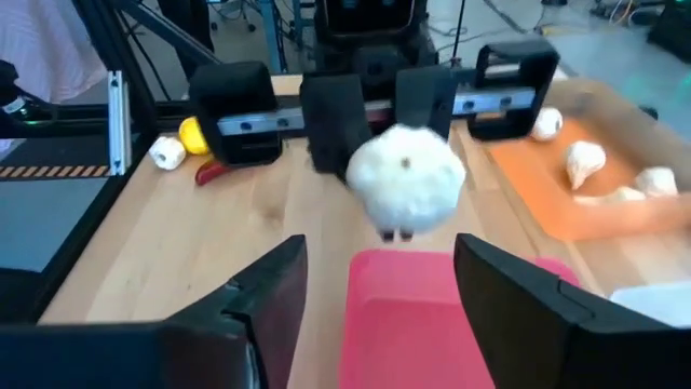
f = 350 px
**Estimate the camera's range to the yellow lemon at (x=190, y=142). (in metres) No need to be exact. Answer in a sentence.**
The yellow lemon at (x=190, y=142) appears at a camera distance of 0.51 metres.

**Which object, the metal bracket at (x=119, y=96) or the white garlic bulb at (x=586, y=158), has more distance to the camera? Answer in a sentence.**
Between the metal bracket at (x=119, y=96) and the white garlic bulb at (x=586, y=158), the object deeper in the scene is the metal bracket.

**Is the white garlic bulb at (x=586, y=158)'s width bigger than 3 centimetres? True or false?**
true

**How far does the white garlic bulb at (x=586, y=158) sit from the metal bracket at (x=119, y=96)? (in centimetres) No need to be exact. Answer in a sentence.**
The metal bracket at (x=119, y=96) and the white garlic bulb at (x=586, y=158) are 65 centimetres apart.

